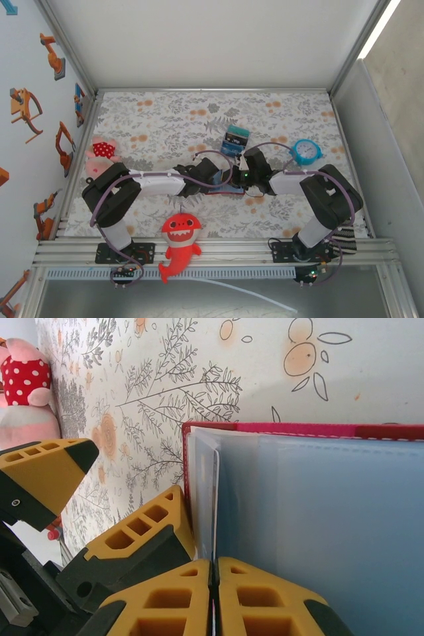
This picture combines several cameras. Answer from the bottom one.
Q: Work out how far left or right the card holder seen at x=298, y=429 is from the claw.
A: Right 29 mm.
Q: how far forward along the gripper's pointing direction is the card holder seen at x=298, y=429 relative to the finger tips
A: 19 mm.
